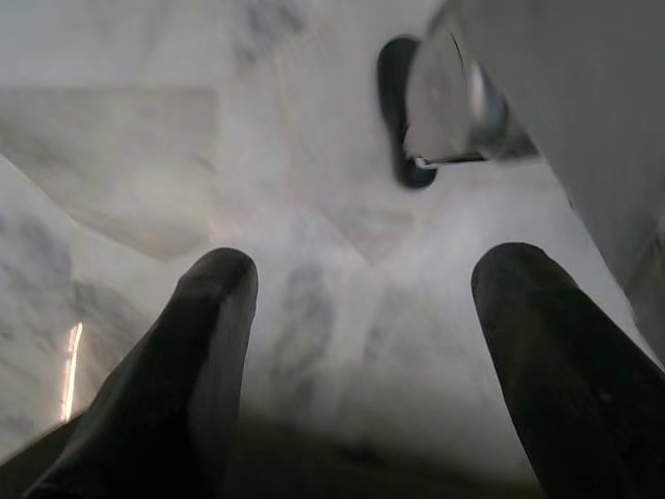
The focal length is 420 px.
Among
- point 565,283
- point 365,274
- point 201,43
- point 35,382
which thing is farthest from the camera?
point 35,382

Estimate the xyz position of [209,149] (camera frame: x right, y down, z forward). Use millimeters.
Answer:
(-179, -146, 584)

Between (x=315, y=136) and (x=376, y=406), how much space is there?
0.469 meters

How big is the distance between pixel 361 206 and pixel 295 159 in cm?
11.5

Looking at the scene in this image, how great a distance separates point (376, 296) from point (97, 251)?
0.442 m

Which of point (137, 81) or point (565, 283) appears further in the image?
point (137, 81)

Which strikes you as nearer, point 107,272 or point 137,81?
point 137,81

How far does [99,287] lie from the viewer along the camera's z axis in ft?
2.173

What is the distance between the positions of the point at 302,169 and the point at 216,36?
20.4 centimetres

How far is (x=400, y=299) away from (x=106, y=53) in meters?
0.542

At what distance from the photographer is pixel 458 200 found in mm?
598

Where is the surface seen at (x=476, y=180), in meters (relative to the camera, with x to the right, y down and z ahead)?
(0.198, -0.102, 0.588)

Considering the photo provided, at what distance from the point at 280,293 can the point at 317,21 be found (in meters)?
0.388

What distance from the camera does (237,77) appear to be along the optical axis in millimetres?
555

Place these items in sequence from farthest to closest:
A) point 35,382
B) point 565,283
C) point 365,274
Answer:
point 35,382 > point 365,274 > point 565,283

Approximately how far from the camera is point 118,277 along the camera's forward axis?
0.654 meters

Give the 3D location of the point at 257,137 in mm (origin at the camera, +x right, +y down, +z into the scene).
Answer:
(-110, -160, 577)

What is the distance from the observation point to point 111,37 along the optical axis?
54.3 cm

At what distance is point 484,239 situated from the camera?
24.38 inches

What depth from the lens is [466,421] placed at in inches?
29.70

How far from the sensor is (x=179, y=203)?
610 millimetres

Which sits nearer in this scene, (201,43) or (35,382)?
(201,43)

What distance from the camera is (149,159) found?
23.33 inches
